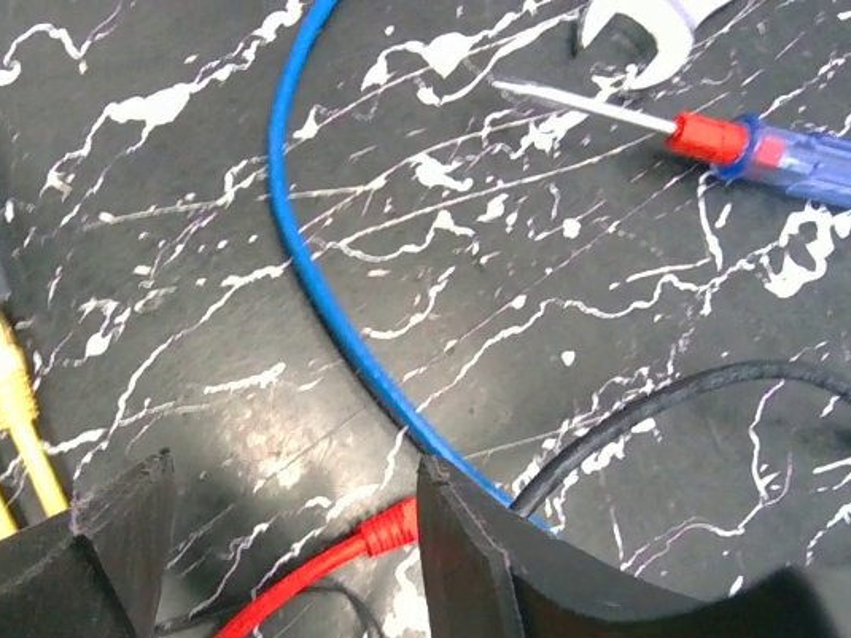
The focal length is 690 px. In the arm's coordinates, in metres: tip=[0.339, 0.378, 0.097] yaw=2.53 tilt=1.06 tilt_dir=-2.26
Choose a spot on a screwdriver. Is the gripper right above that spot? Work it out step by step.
Screwdriver: pixel (835, 171)
Spot straight below the gripper: (270, 486)
Offset right in the picture: about 0.210 m
Offset up in the picture: about 0.114 m
Picture right, in the arm's axes = (cos(yaw), sin(yaw)) = (cos(2.53), sin(2.53)) = (-0.819, 0.574)
Picture up, in the arm's axes = (-sin(yaw), cos(yaw)) = (-0.574, -0.819)
Move = offset right * picture right + offset up * picture up = 0.210 * (-0.819, 0.574) + 0.114 * (-0.574, -0.819) = (-0.237, 0.027) m
Target = tip + move = (0.339, 0.378) + (-0.237, 0.027) = (0.102, 0.405) m
Distance to move = sqrt((-0.237)^2 + 0.027^2) = 0.239 m
Lined up (within 0.02 m)? 0.239 >= 0.02, so no
